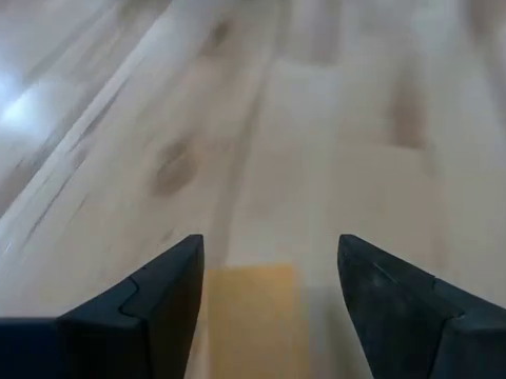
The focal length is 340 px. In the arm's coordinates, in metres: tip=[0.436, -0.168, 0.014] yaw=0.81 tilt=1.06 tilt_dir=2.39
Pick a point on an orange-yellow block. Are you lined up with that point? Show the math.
Orange-yellow block: at (252, 315)
Going straight down, the gripper lands at: (272, 277)
Offset right in the image ≈ -0.008 m
Offset up in the image ≈ -0.013 m
Image right, in the arm's axes = (cos(yaw), sin(yaw)) = (cos(0.81), sin(0.81)) = (0.689, 0.724)
Image up, in the arm's axes = (-sin(yaw), cos(yaw)) = (-0.724, 0.689)
Move = offset right * image right + offset up * image up = -0.008 * (0.689, 0.724) + (-0.013) * (-0.724, 0.689) = (0.004, -0.015) m
Target = tip + move = (0.436, -0.168) + (0.004, -0.015) = (0.440, -0.183) m
Distance to move = sqrt(0.004^2 + (-0.015)^2) = 0.016 m
Lined up (within 0.02 m)? 0.016 < 0.02, so yes
